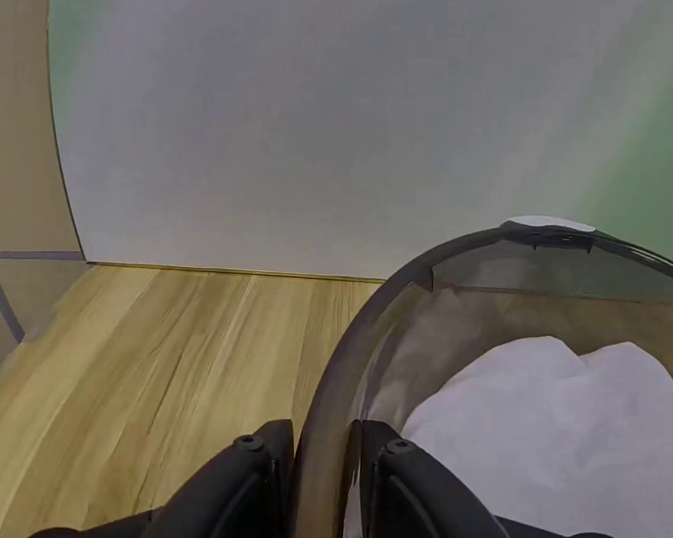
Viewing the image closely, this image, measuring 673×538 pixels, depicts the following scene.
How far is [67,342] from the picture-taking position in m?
0.298

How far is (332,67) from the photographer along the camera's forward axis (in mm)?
299

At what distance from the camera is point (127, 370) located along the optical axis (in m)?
0.279

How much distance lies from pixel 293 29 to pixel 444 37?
152 millimetres

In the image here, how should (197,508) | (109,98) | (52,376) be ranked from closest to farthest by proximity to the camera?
(197,508), (52,376), (109,98)

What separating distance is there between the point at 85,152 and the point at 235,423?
1.312 ft

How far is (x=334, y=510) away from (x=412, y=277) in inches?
4.42

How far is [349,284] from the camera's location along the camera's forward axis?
0.412m

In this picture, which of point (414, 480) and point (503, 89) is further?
point (503, 89)

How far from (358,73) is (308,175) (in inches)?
4.87

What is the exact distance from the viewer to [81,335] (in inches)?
12.23

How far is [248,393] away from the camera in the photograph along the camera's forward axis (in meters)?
0.271

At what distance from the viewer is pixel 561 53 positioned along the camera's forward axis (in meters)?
0.260

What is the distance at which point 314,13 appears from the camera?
0.270 m

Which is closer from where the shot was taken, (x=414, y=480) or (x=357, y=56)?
(x=414, y=480)

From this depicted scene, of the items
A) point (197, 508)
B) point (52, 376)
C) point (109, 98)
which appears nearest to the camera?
point (197, 508)

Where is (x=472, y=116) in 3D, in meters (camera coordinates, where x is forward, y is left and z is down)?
(0.311, -0.143, -0.162)

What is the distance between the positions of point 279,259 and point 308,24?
0.901ft

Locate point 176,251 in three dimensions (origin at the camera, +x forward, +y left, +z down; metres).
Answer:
(0.416, 0.216, -0.025)

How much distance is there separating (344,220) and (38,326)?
16.58 inches

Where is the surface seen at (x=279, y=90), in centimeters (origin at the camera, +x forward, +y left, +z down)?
(31.4, 5.9, -18.7)

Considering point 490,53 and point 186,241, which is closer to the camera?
point 490,53

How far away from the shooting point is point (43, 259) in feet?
1.458
